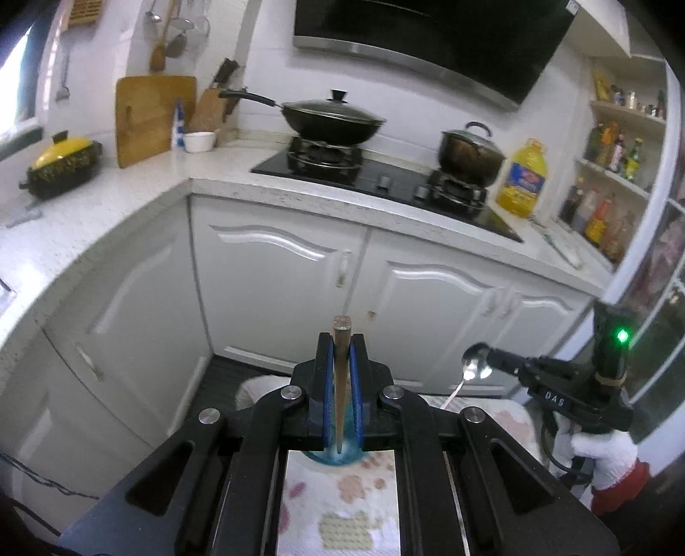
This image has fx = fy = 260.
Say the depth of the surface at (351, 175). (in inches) 26.7 in.
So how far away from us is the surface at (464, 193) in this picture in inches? 30.0 in.
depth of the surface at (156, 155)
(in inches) 25.2 in.
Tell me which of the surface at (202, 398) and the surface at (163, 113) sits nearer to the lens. The surface at (163, 113).
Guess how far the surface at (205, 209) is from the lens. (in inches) 22.7 in.
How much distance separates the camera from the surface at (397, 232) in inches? 22.9 in.
